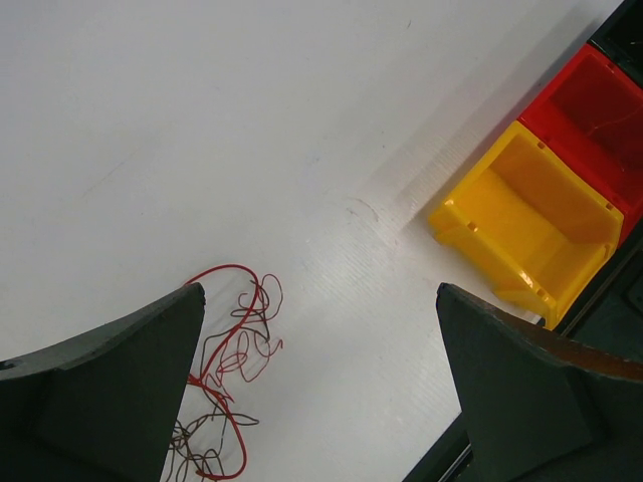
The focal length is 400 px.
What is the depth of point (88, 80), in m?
0.43
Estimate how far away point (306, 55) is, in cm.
45.9
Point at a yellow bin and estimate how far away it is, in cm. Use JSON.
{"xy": [539, 231], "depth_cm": 44.7}
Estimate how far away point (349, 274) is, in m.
0.43
